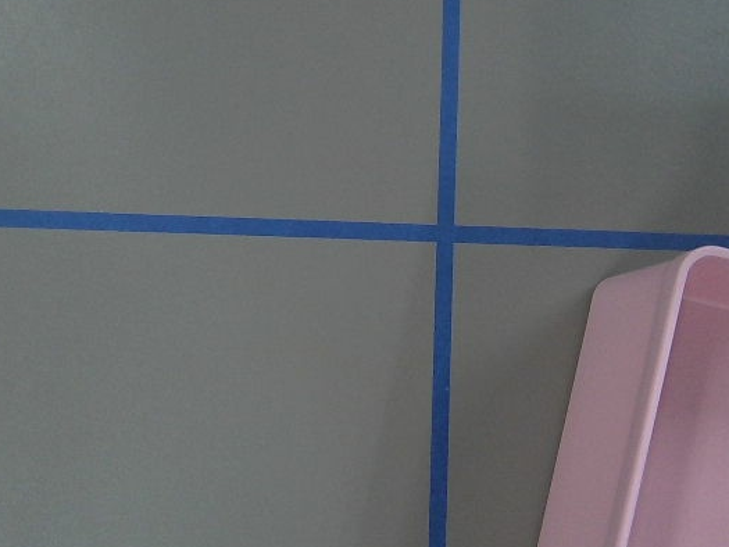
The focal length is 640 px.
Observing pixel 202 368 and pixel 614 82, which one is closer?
pixel 202 368

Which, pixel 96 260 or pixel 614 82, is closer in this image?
pixel 96 260

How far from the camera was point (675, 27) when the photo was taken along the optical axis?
38.9 centimetres

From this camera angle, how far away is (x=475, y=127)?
377mm

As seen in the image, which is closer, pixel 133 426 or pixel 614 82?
pixel 133 426

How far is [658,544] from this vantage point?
1.214 feet

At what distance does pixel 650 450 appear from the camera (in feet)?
1.221

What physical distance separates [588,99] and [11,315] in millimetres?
352

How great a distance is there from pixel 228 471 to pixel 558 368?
0.197 meters

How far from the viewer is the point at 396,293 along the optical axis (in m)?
0.370

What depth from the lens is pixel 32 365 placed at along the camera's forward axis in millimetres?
353

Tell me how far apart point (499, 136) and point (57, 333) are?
0.275m

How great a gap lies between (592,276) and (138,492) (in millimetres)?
286

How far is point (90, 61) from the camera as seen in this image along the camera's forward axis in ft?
1.186

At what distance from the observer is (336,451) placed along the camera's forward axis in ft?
1.192

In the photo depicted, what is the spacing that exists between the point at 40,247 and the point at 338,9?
217 mm

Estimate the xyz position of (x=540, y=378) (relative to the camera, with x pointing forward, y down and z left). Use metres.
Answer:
(0.375, 0.060, -0.101)

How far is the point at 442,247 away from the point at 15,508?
0.280 meters

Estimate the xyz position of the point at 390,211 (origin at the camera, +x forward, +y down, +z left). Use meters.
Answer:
(0.371, -0.035, -0.015)

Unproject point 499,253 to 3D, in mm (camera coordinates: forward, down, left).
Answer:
(376, -12, -78)

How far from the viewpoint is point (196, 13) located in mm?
367
